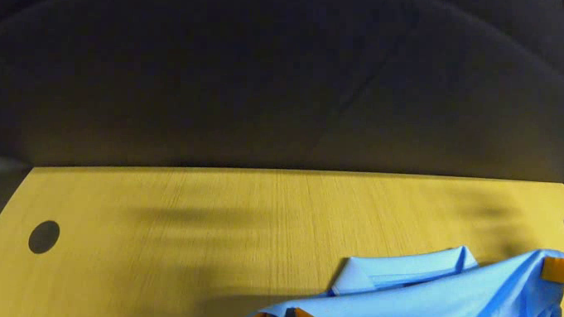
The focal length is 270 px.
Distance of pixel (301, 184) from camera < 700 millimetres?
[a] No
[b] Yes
b
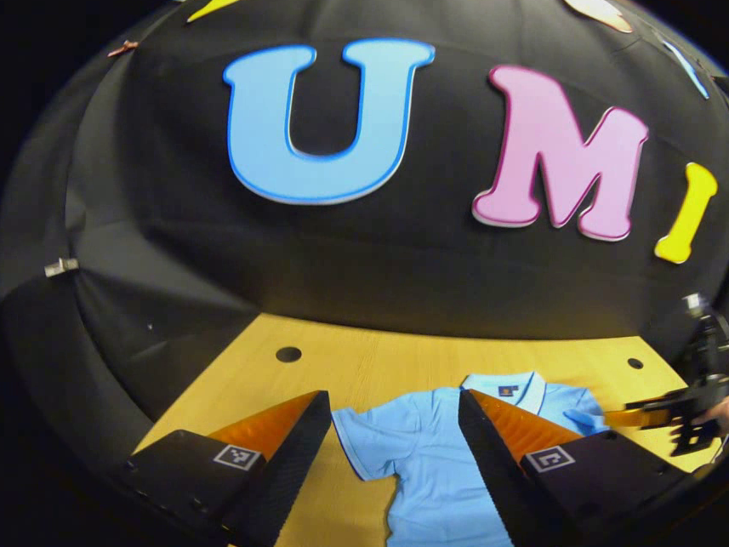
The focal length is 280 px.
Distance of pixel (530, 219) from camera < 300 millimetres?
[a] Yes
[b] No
b
